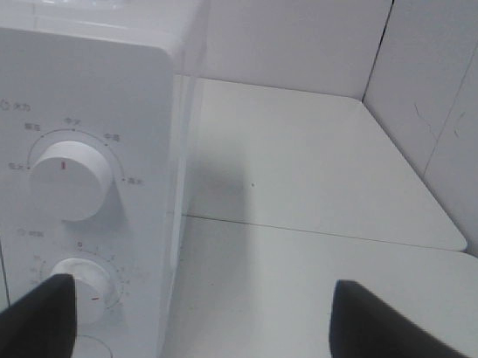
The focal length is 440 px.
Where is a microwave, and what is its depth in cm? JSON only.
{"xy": [65, 100], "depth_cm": 20.2}
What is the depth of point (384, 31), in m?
0.86
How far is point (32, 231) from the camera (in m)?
0.24
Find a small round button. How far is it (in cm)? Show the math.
Location: (71, 176)
Edge pixels: (35, 162), (105, 197)
Span in pixels = √((105 − 35)² + (197 − 162)²) = 78 px
True span ≈ 3.5 cm
Depth = focal length × true span / span in pixels = 440 × 3.5 / 78 = 19.7 cm
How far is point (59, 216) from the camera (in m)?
0.22
